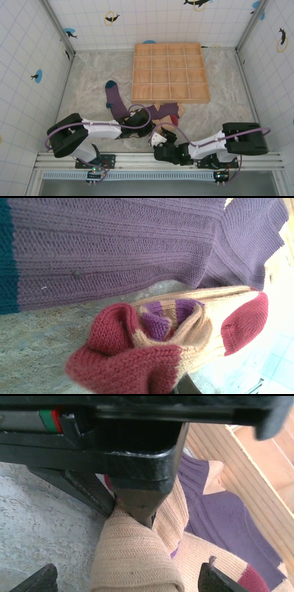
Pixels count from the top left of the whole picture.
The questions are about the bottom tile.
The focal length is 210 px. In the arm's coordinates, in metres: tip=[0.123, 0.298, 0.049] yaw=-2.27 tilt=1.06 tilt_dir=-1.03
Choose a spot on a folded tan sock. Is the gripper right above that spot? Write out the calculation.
Folded tan sock: pixel (132, 573)
Where the gripper would land: (124, 576)
Offset right in the image ≈ 0.004 m
Offset up in the image ≈ 0.001 m
Image right, in the arm's axes = (cos(yaw), sin(yaw)) = (cos(-2.27), sin(-2.27)) = (-0.644, -0.765)
Image up, in the arm's axes = (-sin(yaw), cos(yaw)) = (0.765, -0.644)
Move = offset right × image right + offset up × image up = 0.004 × (-0.644, -0.765) + 0.001 × (0.765, -0.644) = (-0.002, -0.004) m
New position = tip + move = (0.123, 0.298) + (-0.002, -0.004) = (0.121, 0.294) m
Distance to move = √((-0.002)² + (-0.004)²) = 0.004 m
Lined up (within 0.02 m)? 0.004 < 0.02, so yes
